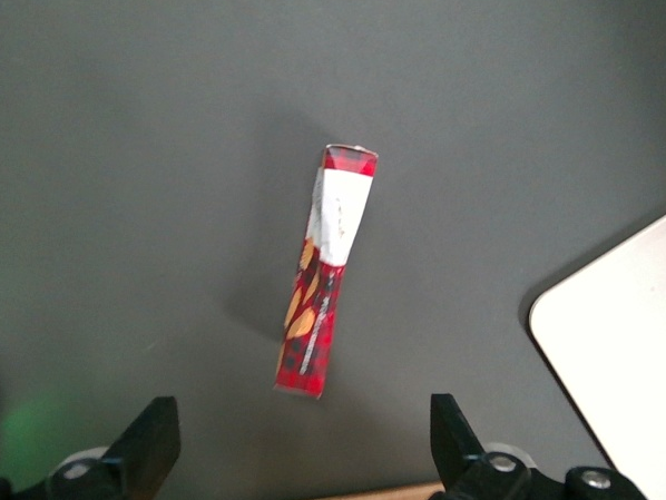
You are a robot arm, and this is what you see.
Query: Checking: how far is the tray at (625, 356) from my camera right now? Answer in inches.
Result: 18.6 in
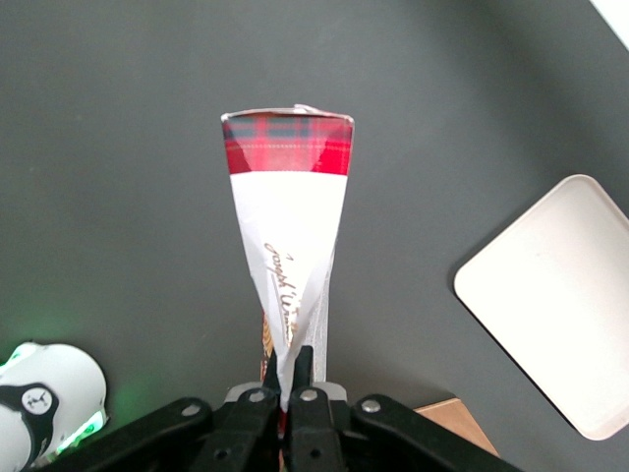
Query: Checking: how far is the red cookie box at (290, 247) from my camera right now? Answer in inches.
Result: 5.2 in
